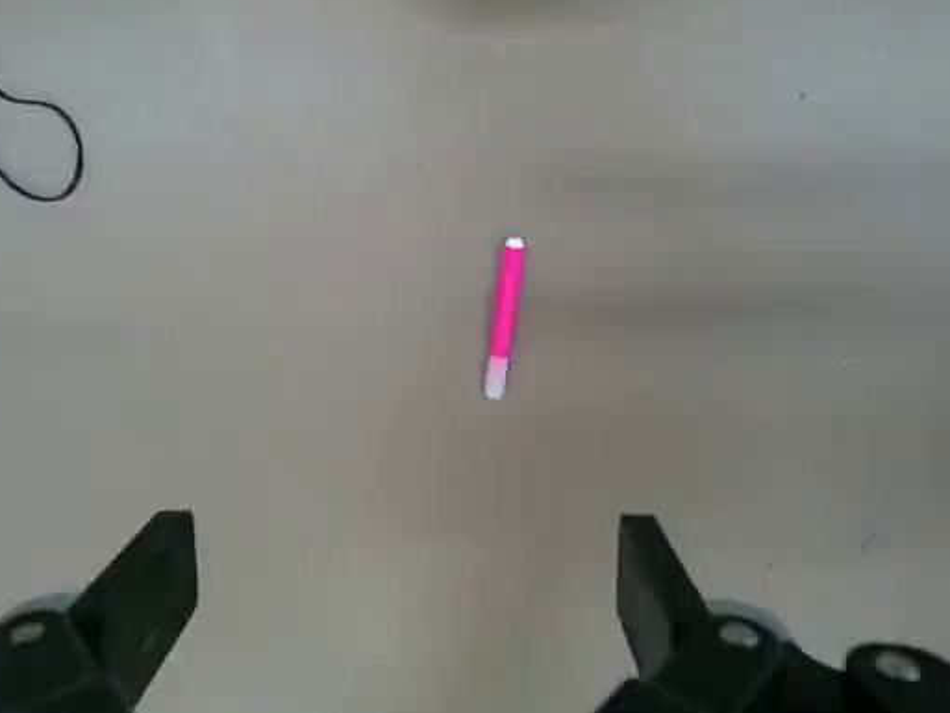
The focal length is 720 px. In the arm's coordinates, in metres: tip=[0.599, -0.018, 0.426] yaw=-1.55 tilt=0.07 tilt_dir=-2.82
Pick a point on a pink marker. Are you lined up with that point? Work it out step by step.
Pink marker: at (513, 249)
Where the gripper would land: (437, 253)
Gap right in the picture: about 0.060 m
Gap up in the picture: about 0.004 m
Picture right, in the arm's axes = (cos(yaw), sin(yaw)) = (cos(-1.55), sin(-1.55)) = (0.021, -1.000)
Picture up, in the arm's axes = (-sin(yaw), cos(yaw)) = (1.000, 0.021)
Move = gap right * picture right + gap up * picture up = 0.060 * (0.021, -1.000) + 0.004 * (1.000, 0.021) = (0.005, -0.060) m
Target = tip + move = (0.599, -0.018) + (0.005, -0.060) = (0.604, -0.078) m
Length of the move = sqrt(0.005^2 + (-0.060)^2) = 0.060 m
Lined up (within 0.02 m)? 0.060 >= 0.02, so no
